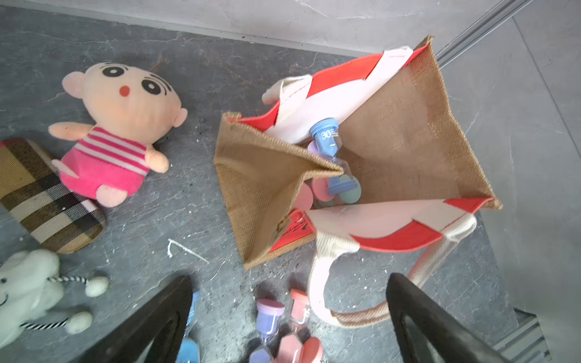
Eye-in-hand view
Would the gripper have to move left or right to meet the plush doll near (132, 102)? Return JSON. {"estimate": "left"}
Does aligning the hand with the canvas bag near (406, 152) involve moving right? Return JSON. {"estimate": true}
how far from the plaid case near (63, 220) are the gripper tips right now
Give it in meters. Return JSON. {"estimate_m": 0.320}
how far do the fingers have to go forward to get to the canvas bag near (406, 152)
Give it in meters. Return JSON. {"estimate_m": 0.196}
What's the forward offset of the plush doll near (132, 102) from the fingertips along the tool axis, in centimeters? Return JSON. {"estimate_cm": 21.0}
